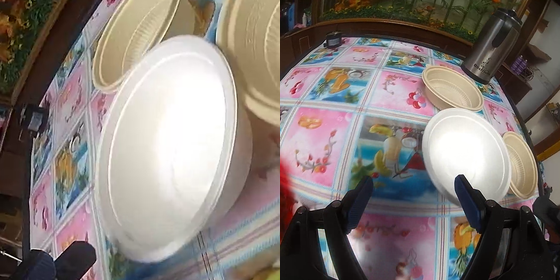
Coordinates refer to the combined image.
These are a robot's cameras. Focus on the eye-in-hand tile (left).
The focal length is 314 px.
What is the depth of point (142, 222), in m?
0.23
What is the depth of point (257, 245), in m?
0.18
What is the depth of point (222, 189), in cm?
14.5
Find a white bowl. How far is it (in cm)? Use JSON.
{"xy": [175, 147], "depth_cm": 26.2}
